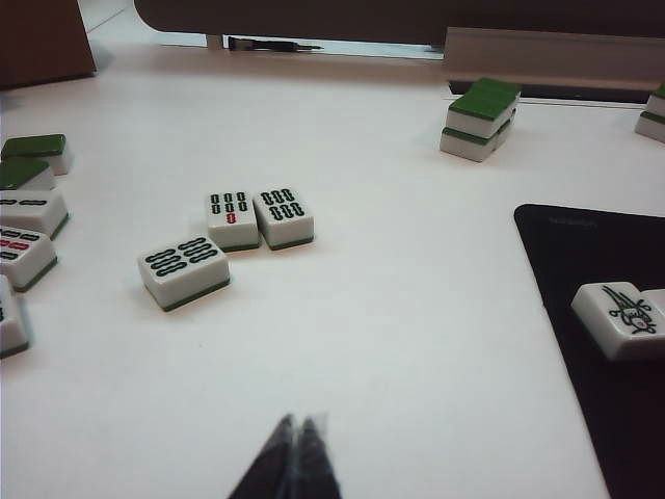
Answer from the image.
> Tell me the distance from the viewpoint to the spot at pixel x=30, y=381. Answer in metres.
0.234 metres
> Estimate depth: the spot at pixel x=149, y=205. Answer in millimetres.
363 millimetres
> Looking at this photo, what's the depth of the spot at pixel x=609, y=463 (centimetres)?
21.2 centimetres
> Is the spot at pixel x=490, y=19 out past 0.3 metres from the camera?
Yes
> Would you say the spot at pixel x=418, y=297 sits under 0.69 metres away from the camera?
Yes
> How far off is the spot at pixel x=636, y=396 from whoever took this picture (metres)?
0.241 metres
